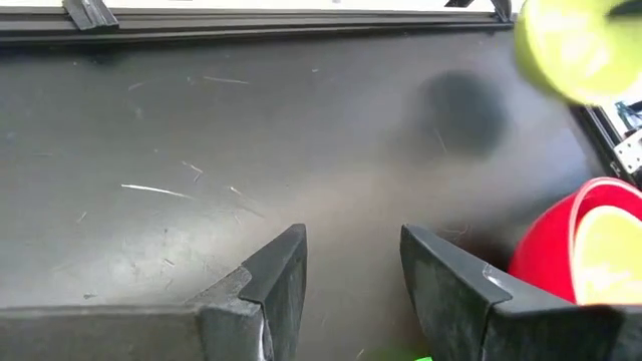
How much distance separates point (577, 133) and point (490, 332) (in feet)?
2.36

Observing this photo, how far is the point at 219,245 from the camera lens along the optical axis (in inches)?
9.67

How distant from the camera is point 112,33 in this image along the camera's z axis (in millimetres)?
259

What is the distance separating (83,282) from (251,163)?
143mm

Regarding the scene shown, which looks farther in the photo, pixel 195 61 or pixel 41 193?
pixel 195 61

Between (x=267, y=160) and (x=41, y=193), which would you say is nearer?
(x=41, y=193)

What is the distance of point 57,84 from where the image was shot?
236mm

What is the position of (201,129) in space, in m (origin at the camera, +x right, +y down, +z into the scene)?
(-0.104, -0.046, 0.274)

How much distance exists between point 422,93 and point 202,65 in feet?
0.92

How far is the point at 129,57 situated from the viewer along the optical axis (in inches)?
10.58

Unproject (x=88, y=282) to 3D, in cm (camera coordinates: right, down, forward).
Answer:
(-14.8, 6.2, 20.2)

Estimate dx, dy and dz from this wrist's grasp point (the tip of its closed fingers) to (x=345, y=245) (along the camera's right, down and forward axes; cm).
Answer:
(1.0, 3.6, 18.5)

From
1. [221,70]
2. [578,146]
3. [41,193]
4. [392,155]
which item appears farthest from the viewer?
[578,146]

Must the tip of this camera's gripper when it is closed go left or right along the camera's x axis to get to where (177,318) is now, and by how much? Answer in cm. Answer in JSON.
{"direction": "left", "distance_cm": 2.6}

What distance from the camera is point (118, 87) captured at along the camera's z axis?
10.05 inches

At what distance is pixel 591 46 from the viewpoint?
1.342 ft

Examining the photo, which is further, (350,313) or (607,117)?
(607,117)

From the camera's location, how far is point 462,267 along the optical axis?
0.240 ft

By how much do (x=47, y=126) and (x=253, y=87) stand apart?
0.16 m

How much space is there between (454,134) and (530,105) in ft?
0.78

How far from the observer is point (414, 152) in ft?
1.25

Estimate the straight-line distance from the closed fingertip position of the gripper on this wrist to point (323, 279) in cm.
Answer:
17.5

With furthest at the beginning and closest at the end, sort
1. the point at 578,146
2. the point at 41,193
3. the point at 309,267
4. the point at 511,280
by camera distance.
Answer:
the point at 578,146
the point at 309,267
the point at 41,193
the point at 511,280

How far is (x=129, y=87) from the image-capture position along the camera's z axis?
0.851 feet

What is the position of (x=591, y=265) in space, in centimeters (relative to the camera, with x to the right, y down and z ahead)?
(26.6, 8.1, 32.0)

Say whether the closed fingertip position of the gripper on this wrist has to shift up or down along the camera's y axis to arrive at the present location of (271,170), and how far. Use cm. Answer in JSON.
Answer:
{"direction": "up", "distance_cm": 3.1}

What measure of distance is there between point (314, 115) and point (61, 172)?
0.21m
